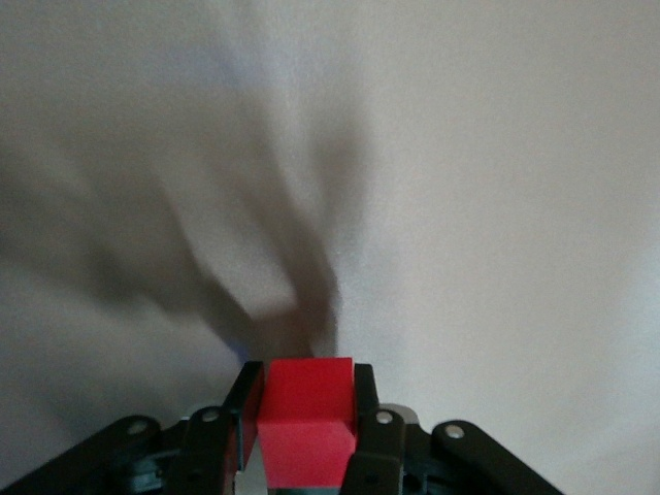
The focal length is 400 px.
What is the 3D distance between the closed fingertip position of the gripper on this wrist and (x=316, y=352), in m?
0.029

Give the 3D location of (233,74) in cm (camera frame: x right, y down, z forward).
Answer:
(-3.0, -5.4, 12.2)

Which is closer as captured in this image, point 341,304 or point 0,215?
point 0,215

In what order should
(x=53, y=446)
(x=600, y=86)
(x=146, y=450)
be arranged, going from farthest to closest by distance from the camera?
(x=53, y=446), (x=600, y=86), (x=146, y=450)

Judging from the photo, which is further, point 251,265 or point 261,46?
point 251,265

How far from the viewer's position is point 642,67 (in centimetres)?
14.9

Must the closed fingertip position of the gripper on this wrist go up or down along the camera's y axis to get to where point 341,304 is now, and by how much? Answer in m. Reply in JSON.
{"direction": "up", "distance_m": 0.039}

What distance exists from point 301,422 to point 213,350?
0.203ft

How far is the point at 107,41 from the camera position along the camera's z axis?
0.110 metres

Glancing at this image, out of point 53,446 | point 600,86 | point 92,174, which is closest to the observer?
point 92,174

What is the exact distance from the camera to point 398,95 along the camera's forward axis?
5.38 inches

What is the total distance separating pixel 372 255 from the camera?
0.168m

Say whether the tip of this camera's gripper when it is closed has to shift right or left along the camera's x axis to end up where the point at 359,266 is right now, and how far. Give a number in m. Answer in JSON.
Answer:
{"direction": "right", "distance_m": 0.022}

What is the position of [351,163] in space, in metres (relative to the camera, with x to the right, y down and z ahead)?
(0.007, -0.032, 0.144)

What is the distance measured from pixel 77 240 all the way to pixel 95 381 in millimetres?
67

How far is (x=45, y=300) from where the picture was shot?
144 mm

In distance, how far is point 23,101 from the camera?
0.369ft

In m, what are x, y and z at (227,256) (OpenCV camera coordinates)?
(-0.040, 0.002, 0.151)

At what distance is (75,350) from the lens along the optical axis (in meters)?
0.157

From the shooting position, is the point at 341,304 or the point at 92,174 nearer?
the point at 92,174

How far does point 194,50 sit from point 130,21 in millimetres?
18

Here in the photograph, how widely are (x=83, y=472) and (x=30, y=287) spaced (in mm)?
79

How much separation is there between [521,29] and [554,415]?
237 millimetres

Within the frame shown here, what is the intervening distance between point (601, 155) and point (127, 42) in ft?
0.586

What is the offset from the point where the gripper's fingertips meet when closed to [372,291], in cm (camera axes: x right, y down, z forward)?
(2.8, -4.5, 1.4)

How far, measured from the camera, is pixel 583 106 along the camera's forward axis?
15.2 cm

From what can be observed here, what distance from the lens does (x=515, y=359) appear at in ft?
0.736
